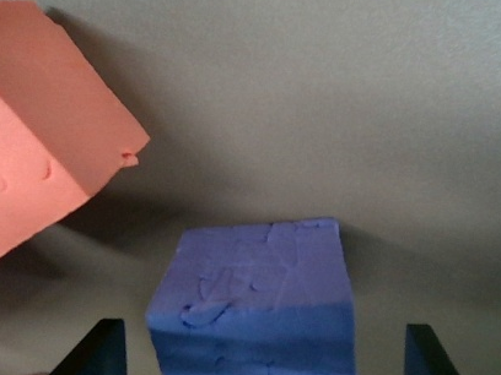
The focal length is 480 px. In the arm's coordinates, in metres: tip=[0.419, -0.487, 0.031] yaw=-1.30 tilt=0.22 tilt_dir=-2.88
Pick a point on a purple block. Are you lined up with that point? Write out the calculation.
Purple block: at (258, 346)
Going straight down, the gripper lands at: (266, 347)
Error right in the picture ~ -0.001 m
Error up in the picture ~ 0.016 m
Picture right, in the arm's axes = (cos(yaw), sin(yaw)) = (cos(-1.30), sin(-1.30)) = (0.267, -0.964)
Picture up, in the arm's axes = (-sin(yaw), cos(yaw)) = (0.964, 0.267)
Move = error right * picture right + error up * picture up = -0.001 * (0.267, -0.964) + 0.016 * (0.964, 0.267) = (0.015, 0.005) m
Target = tip + move = (0.419, -0.487) + (0.015, 0.005) = (0.434, -0.482) m
Length of the move = sqrt(0.015**2 + 0.005**2) = 0.016 m
Lined up (within 0.02 m)? 0.016 < 0.02, so yes
